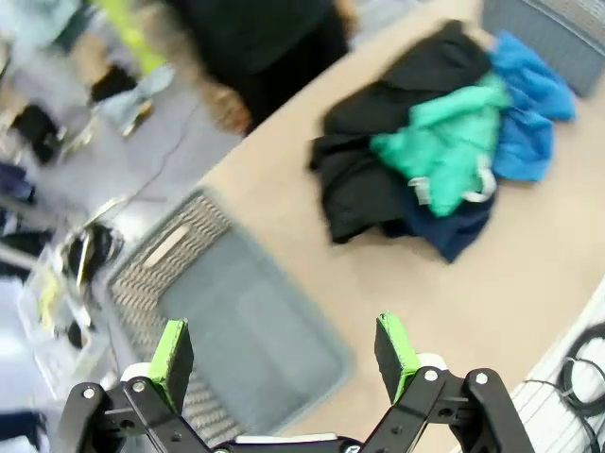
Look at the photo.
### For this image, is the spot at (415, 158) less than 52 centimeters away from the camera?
yes

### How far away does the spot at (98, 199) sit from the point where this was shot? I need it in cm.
Its depth is about 188.0 centimeters.

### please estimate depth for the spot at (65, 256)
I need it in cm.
Its depth is about 179.0 centimeters.

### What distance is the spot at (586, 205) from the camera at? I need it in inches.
About 15.7 inches.

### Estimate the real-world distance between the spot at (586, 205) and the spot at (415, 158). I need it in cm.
About 31.6 centimeters apart.

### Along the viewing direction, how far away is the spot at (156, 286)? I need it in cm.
It's 51.0 centimeters away.

